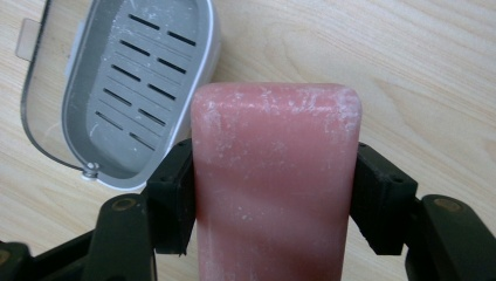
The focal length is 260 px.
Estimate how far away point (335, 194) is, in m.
0.076
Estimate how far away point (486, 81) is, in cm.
16.7
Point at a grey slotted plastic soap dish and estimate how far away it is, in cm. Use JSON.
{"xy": [145, 55], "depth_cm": 15.6}
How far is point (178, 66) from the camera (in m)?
0.149
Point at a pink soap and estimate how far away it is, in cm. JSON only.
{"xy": [276, 130], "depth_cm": 7.2}
